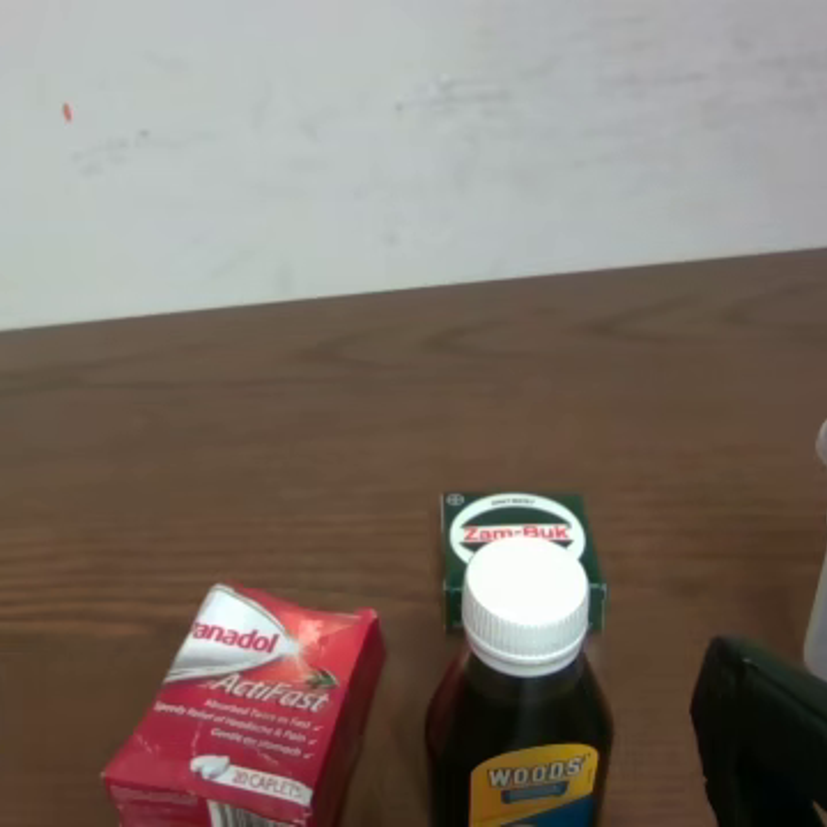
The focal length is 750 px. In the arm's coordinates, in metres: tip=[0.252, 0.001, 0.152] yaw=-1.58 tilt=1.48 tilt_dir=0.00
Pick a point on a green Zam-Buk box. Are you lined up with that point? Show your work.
Green Zam-Buk box: pixel (483, 518)
Where the gripper would land if lowered vertically: below the image
Error right in the image ≈ 0.058 m
Error up in the image ≈ 0.194 m
Image right, in the arm's axes = (cos(yaw), sin(yaw)) = (cos(-1.58), sin(-1.58)) = (-0.009, -1.000)
Image up, in the arm's axes = (-sin(yaw), cos(yaw)) = (1.000, -0.009)
Move = error right × image right + error up × image up = 0.058 × (-0.009, -1.000) + 0.194 × (1.000, -0.009) = (0.193, -0.060) m
Target = tip + move = (0.252, 0.001) + (0.193, -0.060) = (0.445, -0.059) m
Distance to move = √(0.193² + (-0.060)²) = 0.202 m
Lined up (within 0.02 m)? 0.202 ≥ 0.02, so no
